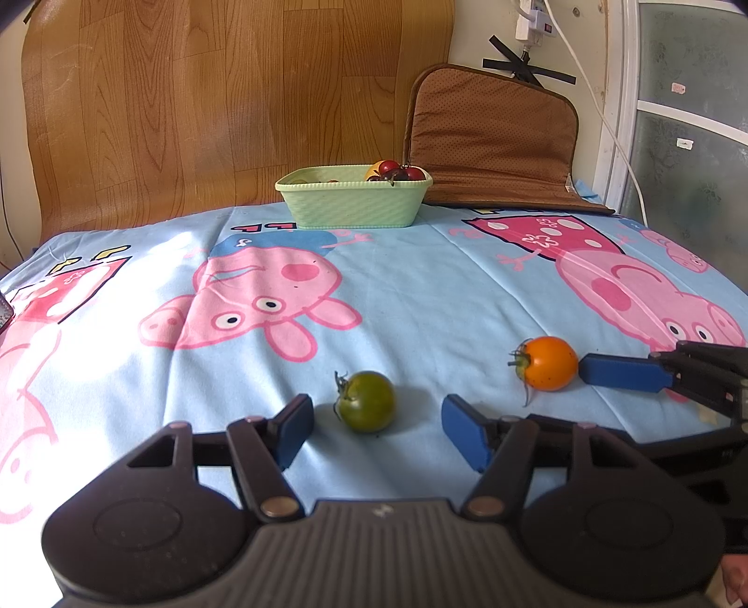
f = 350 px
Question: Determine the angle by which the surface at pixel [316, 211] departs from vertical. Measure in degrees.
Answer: Around 15 deg.

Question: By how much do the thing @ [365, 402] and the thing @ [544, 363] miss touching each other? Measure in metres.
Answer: Around 0.066 meters.

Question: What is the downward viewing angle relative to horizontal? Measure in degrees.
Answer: Around 33 deg.

